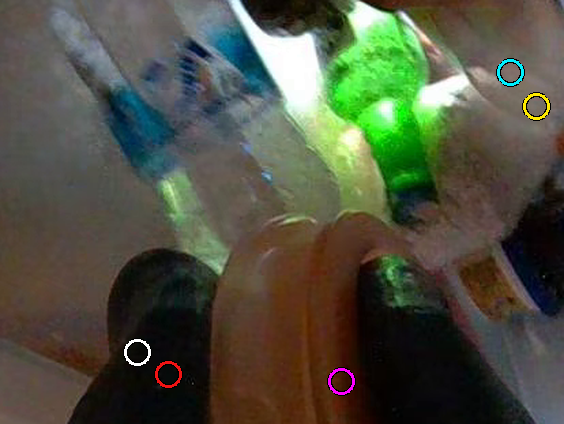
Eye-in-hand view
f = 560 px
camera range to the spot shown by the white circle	6.6 cm
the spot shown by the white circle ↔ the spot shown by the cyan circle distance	30.7 cm
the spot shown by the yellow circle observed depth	33.7 cm
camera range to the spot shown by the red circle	6.3 cm
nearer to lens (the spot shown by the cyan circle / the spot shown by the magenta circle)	the spot shown by the magenta circle
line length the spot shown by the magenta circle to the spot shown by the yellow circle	31.4 cm
